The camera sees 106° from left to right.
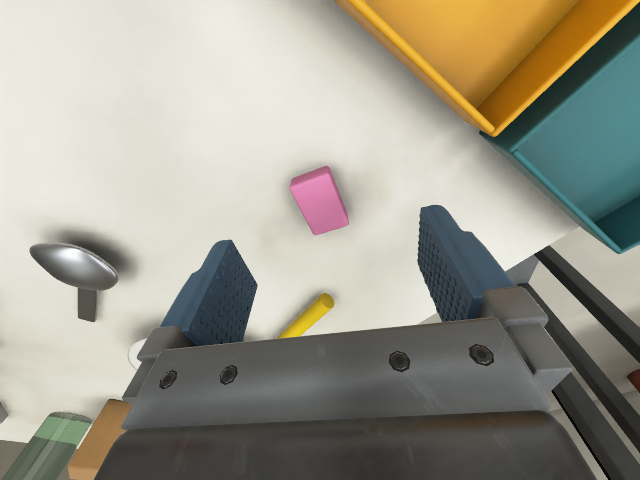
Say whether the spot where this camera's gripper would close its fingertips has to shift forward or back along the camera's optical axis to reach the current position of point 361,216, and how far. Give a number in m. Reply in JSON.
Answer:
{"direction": "forward", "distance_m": 0.041}

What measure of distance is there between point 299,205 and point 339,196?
0.085 feet

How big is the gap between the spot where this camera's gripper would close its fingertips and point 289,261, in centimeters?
7.8

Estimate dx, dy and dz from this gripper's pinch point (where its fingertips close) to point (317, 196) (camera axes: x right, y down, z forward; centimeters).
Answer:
(-0.6, -3.3, 1.6)

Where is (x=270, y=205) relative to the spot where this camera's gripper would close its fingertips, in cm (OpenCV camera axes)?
(-3.8, -3.0, 3.6)

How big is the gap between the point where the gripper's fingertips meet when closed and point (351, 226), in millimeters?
53

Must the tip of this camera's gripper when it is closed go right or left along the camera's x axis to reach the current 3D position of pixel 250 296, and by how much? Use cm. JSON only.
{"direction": "left", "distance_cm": 4.4}

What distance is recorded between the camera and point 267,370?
0.062 metres

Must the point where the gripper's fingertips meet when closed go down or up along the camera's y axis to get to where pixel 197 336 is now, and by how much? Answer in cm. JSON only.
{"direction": "down", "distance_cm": 3.0}

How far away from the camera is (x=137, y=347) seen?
10.28 inches

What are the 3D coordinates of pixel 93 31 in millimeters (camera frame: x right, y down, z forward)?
(-103, -95, 110)

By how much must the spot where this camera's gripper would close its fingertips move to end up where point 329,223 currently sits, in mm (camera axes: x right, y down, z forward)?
(2, -17, 28)

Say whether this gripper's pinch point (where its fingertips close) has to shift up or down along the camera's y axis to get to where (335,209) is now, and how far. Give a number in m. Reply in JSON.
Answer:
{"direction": "up", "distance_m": 0.025}

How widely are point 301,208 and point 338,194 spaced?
0.025 m

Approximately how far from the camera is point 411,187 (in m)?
0.157

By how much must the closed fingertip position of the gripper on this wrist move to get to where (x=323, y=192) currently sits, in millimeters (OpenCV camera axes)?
(-2, -35, 14)

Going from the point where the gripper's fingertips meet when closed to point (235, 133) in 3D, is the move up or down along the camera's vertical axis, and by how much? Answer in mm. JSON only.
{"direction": "up", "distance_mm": 67}

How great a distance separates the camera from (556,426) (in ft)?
0.140

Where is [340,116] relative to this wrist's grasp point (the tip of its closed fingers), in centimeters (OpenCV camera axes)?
(0.7, -7.3, 0.0)

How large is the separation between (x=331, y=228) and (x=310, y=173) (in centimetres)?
3.8
